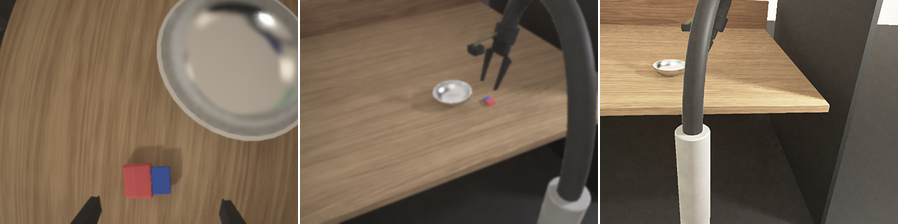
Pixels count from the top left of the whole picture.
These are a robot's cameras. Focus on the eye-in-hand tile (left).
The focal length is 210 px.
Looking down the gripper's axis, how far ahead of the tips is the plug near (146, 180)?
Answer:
1.8 in.
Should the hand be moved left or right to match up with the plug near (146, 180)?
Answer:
Left.
